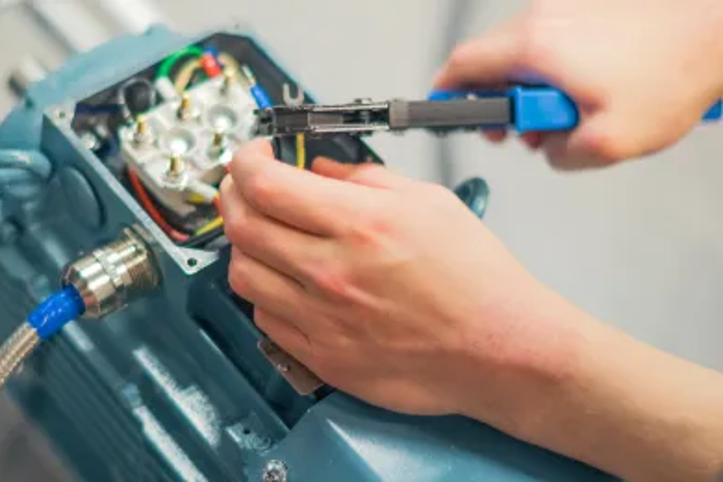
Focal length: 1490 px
[INFO] point-to-point distance the red wire at (152,208)–the metal hose fitting at (112,275): 4.6 centimetres
[INFO] estimated 3D distance, the point at (427,249) to the point at (47,247): 19.9 centimetres
[INFO] the point at (143,190) ↔ the point at (401,382) distance: 14.9 centimetres
[INFO] the red wire at (152,208) range from camera: 66.2 centimetres
[INFO] distance from camera to the metal hose fitting at (112,275): 63.0 centimetres
